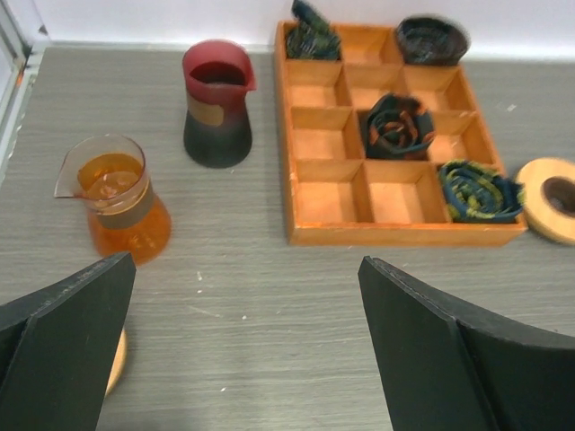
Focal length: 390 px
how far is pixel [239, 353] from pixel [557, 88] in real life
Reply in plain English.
About 64.6 centimeters, straight-line.
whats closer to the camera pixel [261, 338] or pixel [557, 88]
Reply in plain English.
Going with pixel [261, 338].
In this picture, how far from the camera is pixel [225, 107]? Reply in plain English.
41.1 centimeters from the camera.
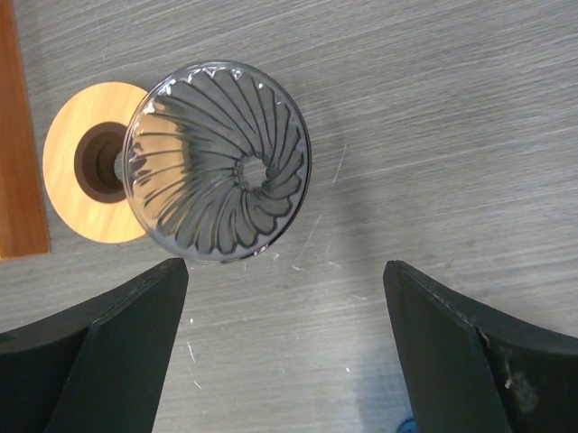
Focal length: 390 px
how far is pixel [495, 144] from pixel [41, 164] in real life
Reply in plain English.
About 35.7 centimeters, straight-line.
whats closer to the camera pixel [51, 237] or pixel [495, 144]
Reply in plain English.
Going with pixel [495, 144].
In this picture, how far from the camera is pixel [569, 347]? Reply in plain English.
6.4 centimeters from the camera.
